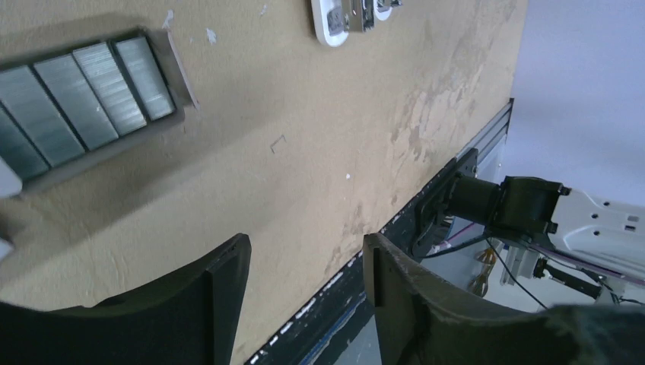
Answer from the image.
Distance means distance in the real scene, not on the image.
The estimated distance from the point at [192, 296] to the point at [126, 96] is 100 millimeters.
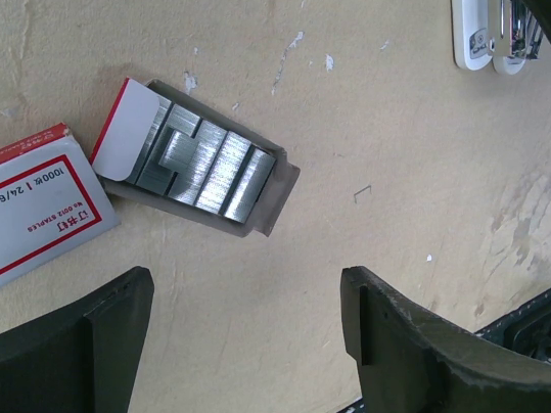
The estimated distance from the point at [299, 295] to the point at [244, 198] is 78 millimeters.
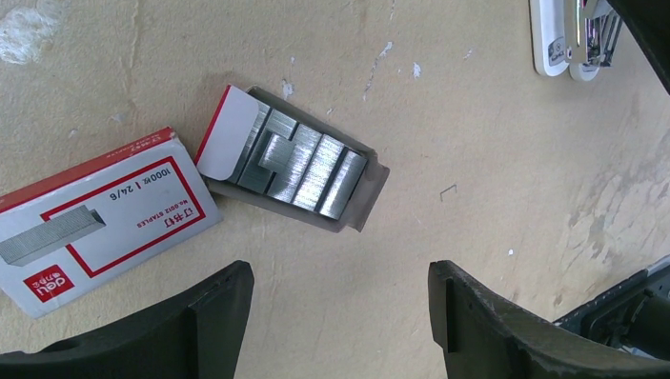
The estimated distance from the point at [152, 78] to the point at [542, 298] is 337 millimeters.
